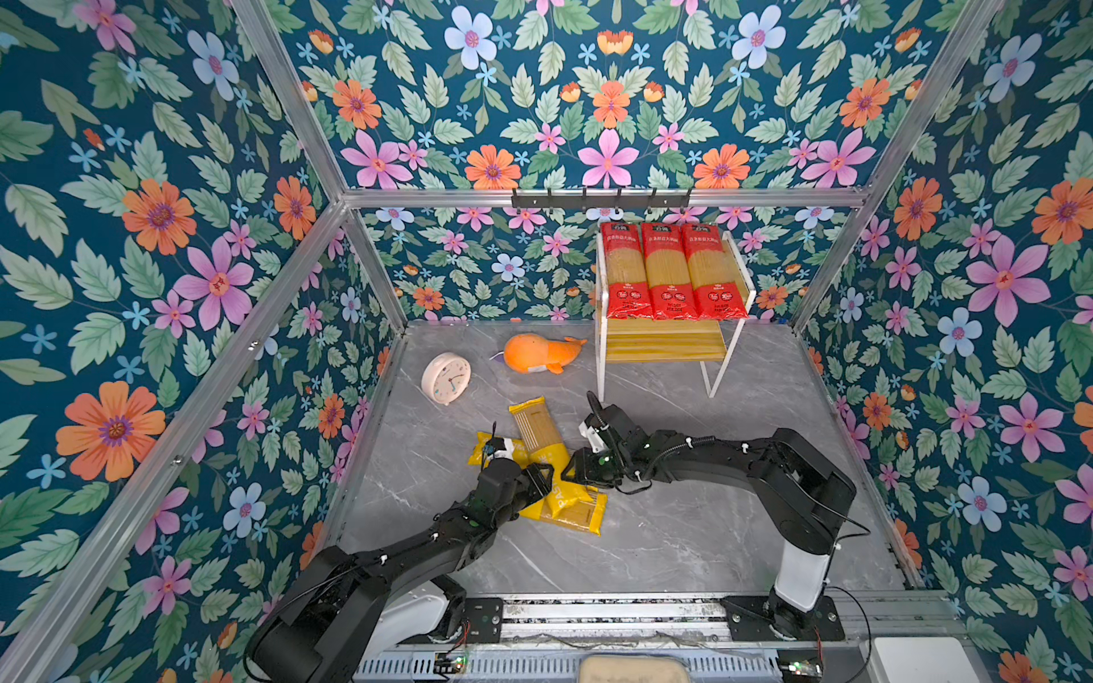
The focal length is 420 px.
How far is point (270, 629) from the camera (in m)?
0.426
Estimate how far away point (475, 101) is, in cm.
80.4
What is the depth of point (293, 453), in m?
0.837
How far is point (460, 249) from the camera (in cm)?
107.7
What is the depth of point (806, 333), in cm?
124.6
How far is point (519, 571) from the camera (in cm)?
81.8
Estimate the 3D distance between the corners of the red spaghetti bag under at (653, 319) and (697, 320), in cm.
8.1
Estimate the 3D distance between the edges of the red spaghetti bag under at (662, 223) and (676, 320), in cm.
26.6
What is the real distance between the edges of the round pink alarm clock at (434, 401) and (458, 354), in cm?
13.0
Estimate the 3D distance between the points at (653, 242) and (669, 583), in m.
0.689
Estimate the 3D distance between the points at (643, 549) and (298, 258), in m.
0.888
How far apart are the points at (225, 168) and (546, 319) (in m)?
0.777
